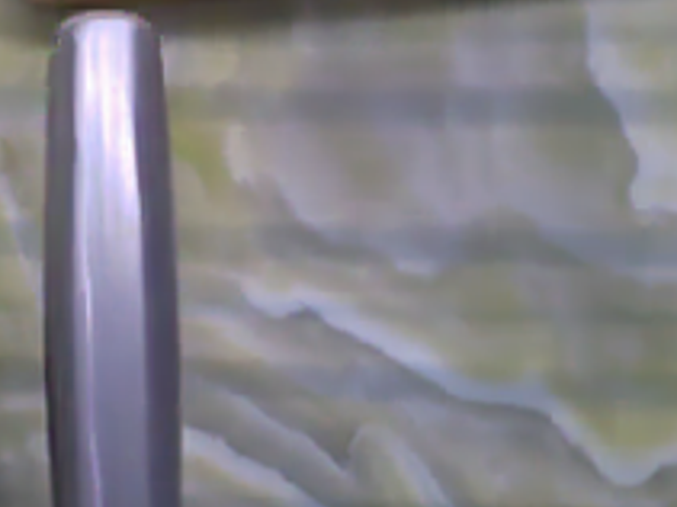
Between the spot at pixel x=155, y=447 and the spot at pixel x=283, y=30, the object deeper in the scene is the spot at pixel x=283, y=30.
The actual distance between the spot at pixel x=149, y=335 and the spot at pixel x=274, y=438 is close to 27 centimeters.
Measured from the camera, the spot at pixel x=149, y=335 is 15 centimeters away.
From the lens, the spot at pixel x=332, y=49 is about 42 centimeters away.
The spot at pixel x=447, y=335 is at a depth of 42 centimeters.
